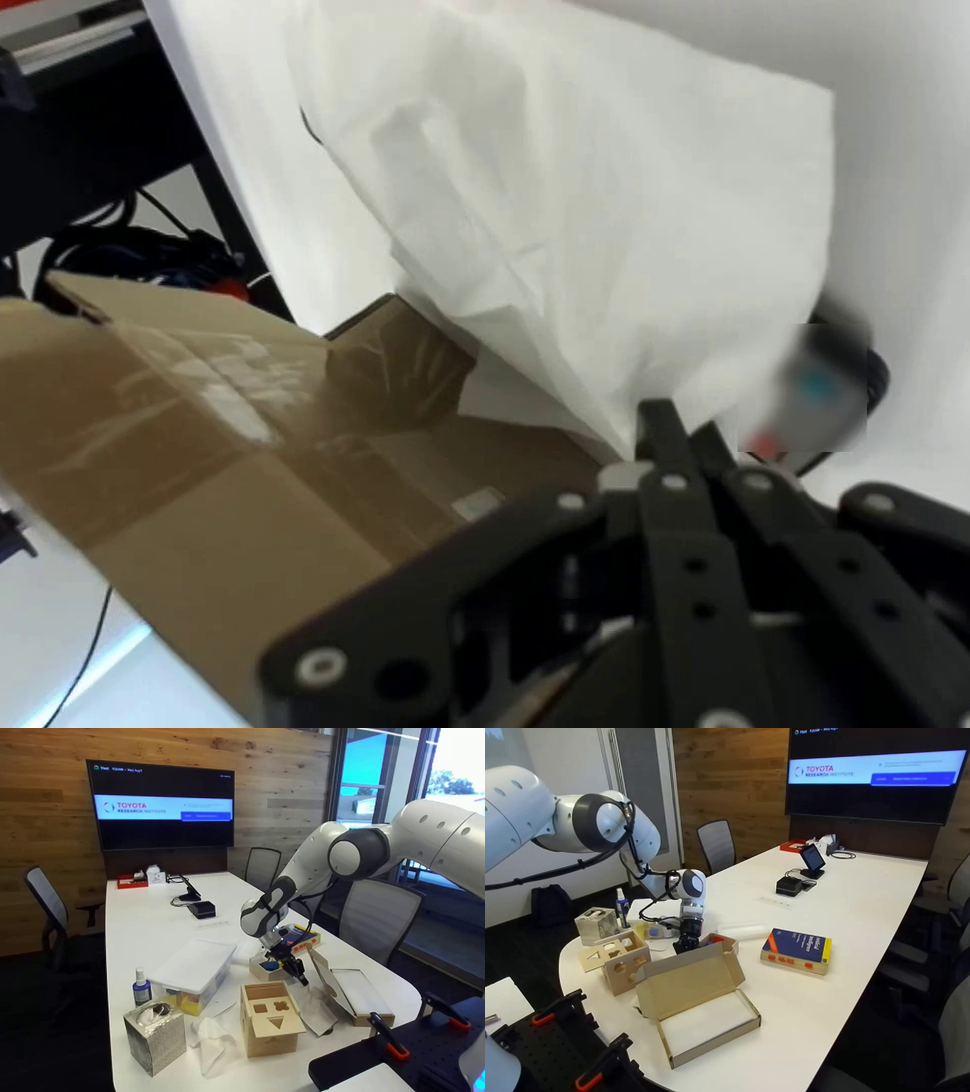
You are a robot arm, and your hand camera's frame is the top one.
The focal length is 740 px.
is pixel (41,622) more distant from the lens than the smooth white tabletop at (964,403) yes
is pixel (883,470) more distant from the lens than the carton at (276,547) yes
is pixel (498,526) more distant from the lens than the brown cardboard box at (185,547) no
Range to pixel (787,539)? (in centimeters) 10 centimeters
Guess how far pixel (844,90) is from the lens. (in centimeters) 15 centimeters
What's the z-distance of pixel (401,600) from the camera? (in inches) 4 inches
